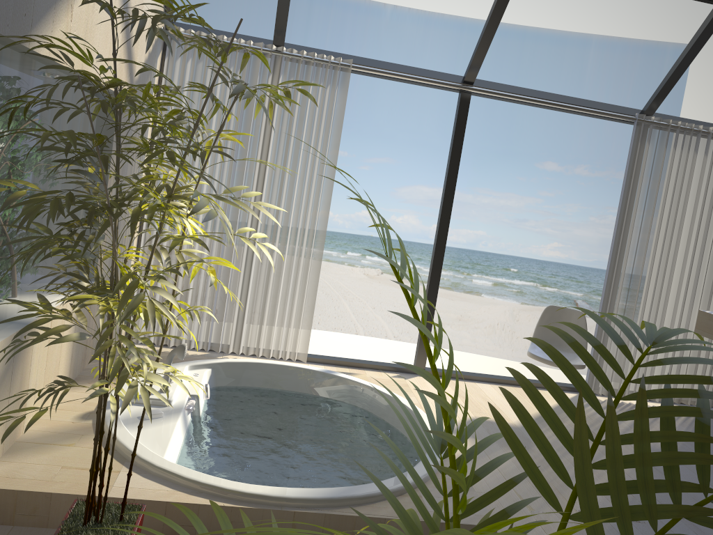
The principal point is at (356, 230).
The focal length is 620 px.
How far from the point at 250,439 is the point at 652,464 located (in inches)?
97.9

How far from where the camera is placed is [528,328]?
1474 cm

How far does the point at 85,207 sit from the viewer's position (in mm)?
1475

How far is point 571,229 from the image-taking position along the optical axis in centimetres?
1447

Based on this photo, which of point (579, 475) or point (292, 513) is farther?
point (292, 513)

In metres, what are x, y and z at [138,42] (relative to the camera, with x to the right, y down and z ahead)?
(-1.19, -1.02, 3.36)

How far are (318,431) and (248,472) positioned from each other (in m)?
0.60

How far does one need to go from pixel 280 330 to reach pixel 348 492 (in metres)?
1.99

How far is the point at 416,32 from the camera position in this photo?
47.4ft

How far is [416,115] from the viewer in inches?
575

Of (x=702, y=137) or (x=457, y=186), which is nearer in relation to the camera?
(x=702, y=137)

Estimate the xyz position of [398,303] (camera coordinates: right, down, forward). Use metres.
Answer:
(1.02, 1.77, 14.94)

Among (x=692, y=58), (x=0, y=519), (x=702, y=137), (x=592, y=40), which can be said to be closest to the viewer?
(x=0, y=519)

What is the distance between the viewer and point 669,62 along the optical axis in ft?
45.6

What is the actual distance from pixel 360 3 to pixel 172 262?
1162 centimetres

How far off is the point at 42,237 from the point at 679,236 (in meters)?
4.35

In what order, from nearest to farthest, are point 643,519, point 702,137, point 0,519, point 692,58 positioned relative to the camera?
point 643,519
point 0,519
point 692,58
point 702,137

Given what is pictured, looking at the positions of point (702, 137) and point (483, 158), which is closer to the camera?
point (702, 137)

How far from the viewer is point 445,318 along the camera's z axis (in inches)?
588

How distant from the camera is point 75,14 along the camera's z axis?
2.33 meters

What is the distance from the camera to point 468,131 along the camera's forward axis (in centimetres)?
1461

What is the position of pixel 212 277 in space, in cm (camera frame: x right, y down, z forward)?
(-40, 13, 171)

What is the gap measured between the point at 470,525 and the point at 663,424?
1.74 m
